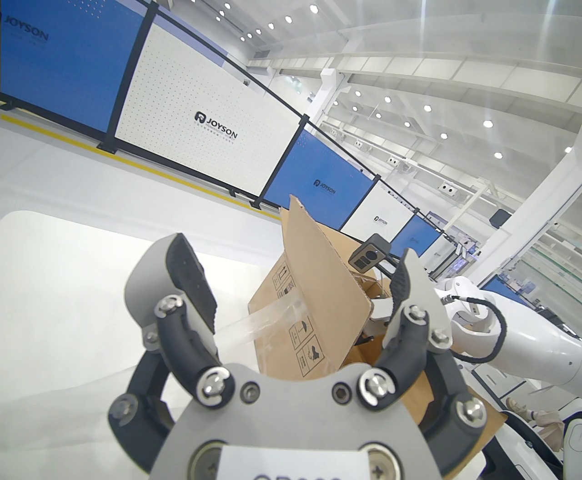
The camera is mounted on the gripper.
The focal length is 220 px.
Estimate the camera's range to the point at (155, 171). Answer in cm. 195.3 cm.
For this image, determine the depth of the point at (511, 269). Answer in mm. 5649 mm.
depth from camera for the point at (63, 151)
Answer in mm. 1428 mm.
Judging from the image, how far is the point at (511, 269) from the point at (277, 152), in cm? 719.1 cm.
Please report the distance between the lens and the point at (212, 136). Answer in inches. 79.7 in.
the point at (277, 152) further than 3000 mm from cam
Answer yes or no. No.
